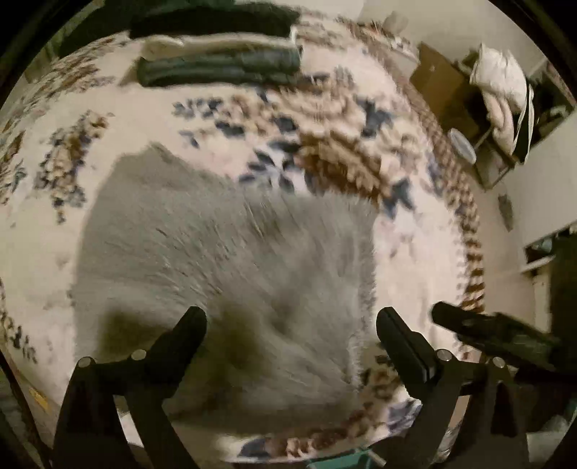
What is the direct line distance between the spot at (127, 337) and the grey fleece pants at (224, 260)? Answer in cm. Roughly 13.3 centimeters.
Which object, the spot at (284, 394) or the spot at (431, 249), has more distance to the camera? The spot at (431, 249) sits farther back.
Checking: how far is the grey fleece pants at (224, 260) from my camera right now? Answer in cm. Close to 21.3 centimeters.
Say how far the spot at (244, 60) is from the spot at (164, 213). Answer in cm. It comes to 30.6 centimeters.
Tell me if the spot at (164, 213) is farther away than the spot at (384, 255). nope
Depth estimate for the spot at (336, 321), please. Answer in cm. I'd say 22.1 centimeters.
